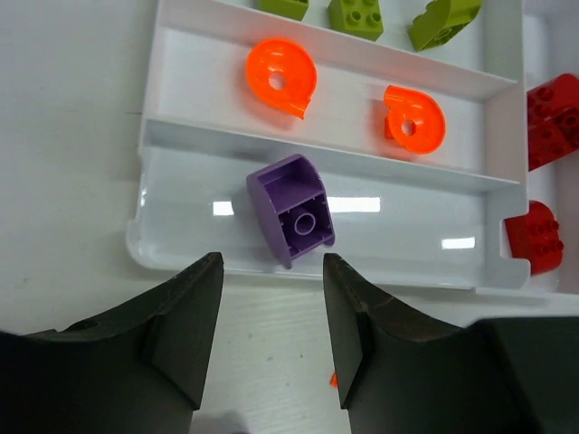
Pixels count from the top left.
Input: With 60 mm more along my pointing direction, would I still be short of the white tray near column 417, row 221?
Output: yes
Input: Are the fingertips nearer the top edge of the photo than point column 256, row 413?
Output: Yes.
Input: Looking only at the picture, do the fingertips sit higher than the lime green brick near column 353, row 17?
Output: No.
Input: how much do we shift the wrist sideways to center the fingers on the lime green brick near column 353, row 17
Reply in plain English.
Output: 50 mm right, more or less.
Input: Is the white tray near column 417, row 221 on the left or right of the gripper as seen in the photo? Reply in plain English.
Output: Hmm, right.
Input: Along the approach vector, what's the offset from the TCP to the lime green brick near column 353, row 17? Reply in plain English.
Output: Close to 185 mm.
